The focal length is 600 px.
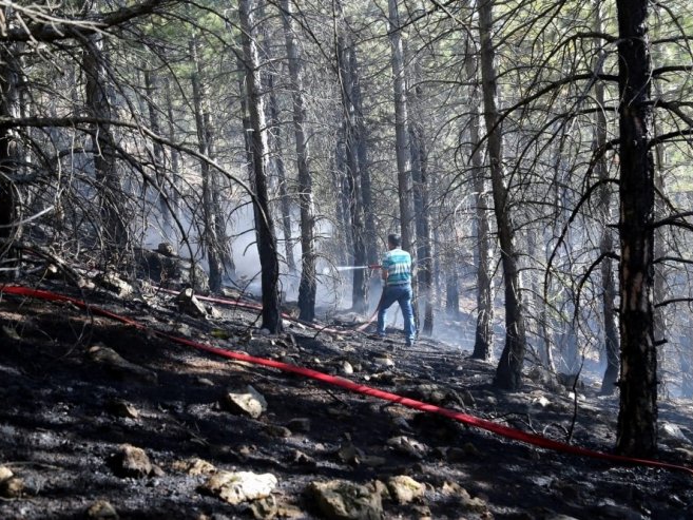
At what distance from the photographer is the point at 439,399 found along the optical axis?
579 centimetres

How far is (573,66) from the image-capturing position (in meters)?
4.21

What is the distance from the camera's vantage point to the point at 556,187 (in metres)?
4.55

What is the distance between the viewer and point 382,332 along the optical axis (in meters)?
12.7

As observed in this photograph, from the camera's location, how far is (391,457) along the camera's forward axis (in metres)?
4.24

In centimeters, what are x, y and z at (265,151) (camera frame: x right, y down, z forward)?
(-114, -153, 852)

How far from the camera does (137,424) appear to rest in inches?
149

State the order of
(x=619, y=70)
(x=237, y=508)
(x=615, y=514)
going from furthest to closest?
(x=619, y=70) > (x=615, y=514) > (x=237, y=508)

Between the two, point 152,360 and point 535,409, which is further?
point 535,409

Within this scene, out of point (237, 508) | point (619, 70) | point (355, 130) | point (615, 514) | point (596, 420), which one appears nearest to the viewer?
point (237, 508)

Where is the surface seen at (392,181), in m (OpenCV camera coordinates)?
(1.68, -2.81, 21.73)

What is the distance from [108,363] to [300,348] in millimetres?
3982

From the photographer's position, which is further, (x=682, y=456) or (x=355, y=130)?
(x=355, y=130)

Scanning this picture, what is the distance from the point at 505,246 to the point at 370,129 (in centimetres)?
1373

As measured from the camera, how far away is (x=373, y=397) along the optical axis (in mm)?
5645

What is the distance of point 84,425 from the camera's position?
359cm

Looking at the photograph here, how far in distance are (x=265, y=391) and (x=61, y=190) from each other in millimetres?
2560

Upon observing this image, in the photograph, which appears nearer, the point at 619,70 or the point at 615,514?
the point at 615,514

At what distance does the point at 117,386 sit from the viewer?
4.29 metres

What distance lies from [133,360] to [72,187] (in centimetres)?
193

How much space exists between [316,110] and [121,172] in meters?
5.68

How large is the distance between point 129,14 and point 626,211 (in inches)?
143

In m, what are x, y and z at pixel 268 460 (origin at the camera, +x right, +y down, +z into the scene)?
(-0.48, 1.23, 3.72)
